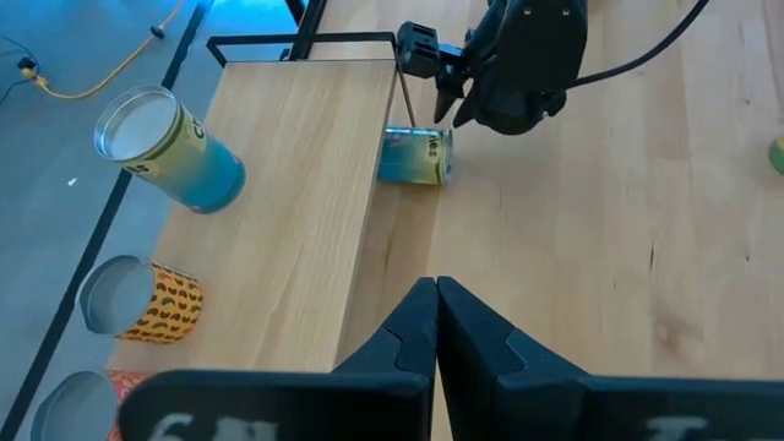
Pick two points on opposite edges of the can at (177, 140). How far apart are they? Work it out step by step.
True span ≈ 6.0 cm
Opposite edges: (153, 182), (192, 116)
Apparent span = √((192 - 153)² + (182 - 116)²) = 77 px
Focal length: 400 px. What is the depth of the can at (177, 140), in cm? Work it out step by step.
Depth = focal length · true span / apparent span = 400 · 6.0 / 77 = 31.2 cm
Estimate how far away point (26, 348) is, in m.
1.533
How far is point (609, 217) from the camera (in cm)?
44.7
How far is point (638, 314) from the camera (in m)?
0.404
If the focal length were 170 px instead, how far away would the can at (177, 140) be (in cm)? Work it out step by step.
Depth = focal length · true span / apparent span = 170 · 6.0 / 77 = 13.2 cm
